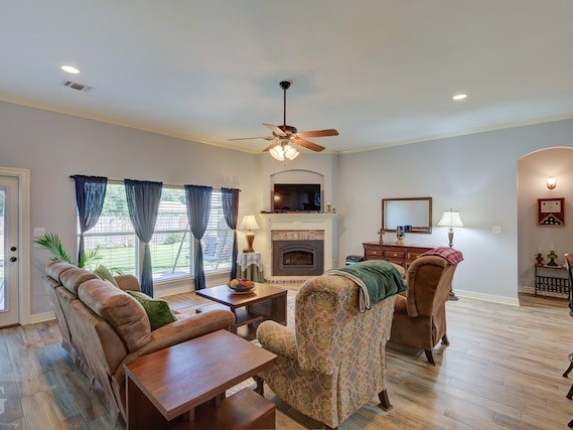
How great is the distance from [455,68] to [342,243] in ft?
14.4

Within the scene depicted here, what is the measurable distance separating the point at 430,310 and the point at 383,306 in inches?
36.7

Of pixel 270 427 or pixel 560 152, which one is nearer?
pixel 270 427

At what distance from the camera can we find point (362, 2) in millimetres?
2042

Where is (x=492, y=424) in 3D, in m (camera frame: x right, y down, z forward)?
(1.47, 1.49, 2.05)

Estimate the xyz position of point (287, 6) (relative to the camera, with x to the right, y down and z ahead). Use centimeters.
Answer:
(1, -151, 210)

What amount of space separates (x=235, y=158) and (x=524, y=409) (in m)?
5.69

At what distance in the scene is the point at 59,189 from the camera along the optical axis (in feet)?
13.6

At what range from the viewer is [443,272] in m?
2.69

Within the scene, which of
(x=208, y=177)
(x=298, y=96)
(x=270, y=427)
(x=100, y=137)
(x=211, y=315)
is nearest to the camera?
(x=270, y=427)

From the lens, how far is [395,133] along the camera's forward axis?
532 cm

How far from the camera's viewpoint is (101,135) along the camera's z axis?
14.8 ft

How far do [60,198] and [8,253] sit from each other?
0.91 meters

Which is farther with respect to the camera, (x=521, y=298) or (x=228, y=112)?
(x=521, y=298)

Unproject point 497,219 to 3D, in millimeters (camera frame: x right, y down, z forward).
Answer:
(3566, 68, 4854)

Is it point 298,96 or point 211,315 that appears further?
point 298,96

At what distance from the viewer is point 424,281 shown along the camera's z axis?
2.75 m

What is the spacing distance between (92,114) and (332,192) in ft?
15.4

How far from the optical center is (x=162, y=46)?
2612 millimetres

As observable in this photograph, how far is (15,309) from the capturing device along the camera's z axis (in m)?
3.85

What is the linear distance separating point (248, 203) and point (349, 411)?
4.98 metres

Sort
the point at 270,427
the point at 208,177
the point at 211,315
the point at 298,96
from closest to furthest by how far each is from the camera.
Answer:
the point at 270,427, the point at 211,315, the point at 298,96, the point at 208,177

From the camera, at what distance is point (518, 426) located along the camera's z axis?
2.03 metres
